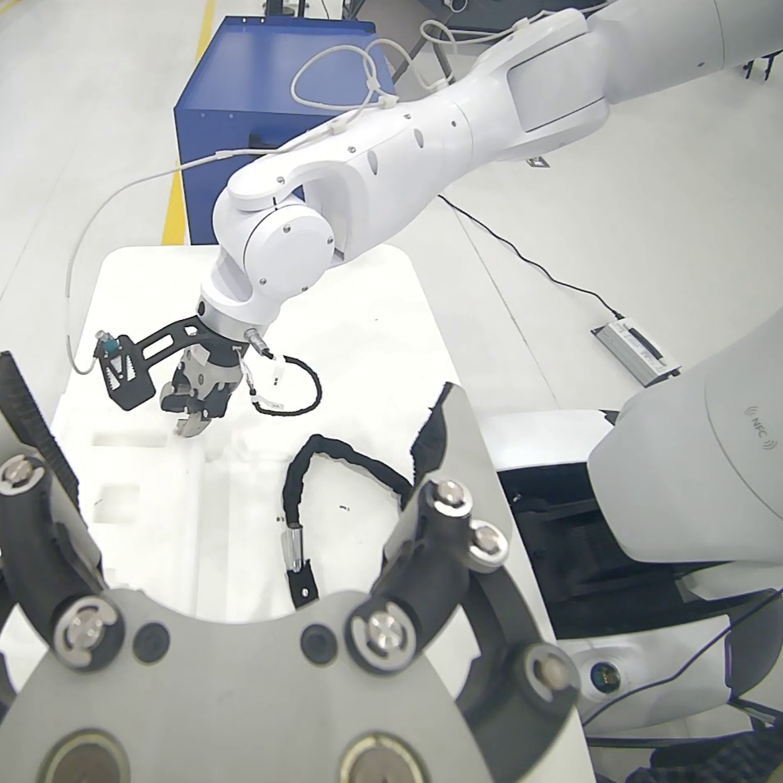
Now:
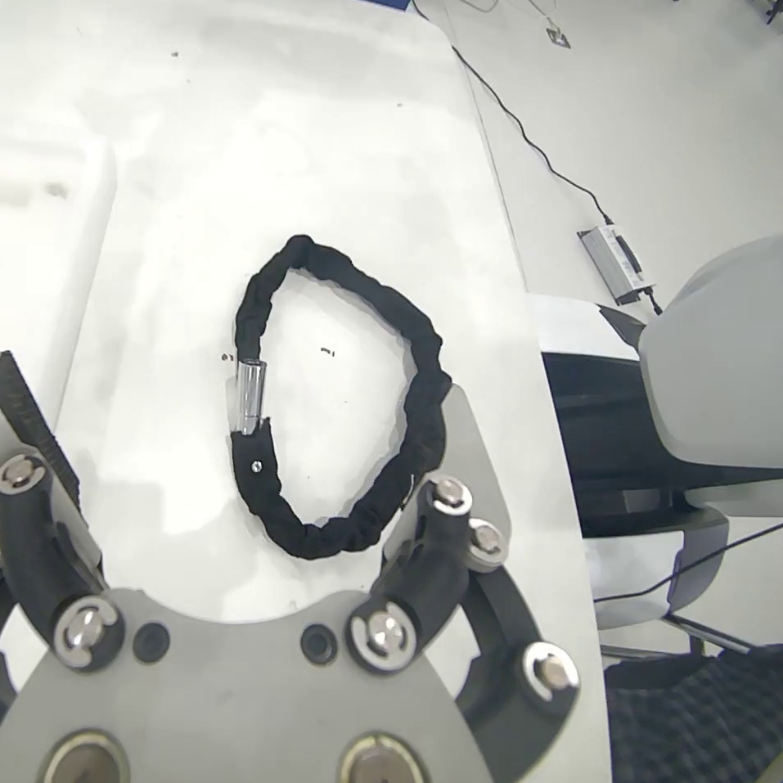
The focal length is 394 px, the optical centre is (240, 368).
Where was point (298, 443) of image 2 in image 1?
[331, 574]
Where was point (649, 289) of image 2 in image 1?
[675, 371]
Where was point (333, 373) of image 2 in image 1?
[350, 523]
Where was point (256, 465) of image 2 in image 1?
[304, 592]
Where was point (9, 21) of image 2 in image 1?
[128, 310]
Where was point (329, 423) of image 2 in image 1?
[350, 558]
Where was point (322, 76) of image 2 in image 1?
[322, 311]
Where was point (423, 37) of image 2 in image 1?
[389, 262]
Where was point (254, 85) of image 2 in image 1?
[278, 327]
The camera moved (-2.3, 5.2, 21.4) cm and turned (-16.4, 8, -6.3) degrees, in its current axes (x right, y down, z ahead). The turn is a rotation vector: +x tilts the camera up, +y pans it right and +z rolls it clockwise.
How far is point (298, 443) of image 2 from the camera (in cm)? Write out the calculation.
In image 1: (331, 574)
Lens distortion: small
With the camera's turn undone = (331, 574) rotated by (16.4, -8, 6.3) degrees = (254, 448)
Disparity in x = 254 - 298 = -44 px
Pixels from centre = 254 - 240 = 14 px
Depth = (focal length * move right - pixels from centre * move ahead) / disparity = (394 * (-2.3) - 14 * 21.4) / (-44) = (-906.2 - 299.6) / (-44) = -1205.8 / (-44) = 27.4 cm
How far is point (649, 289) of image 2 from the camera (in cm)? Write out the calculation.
In image 1: (675, 371)
Lens distortion: too large to triangulate
Estimated depth ≈ 122.2 cm
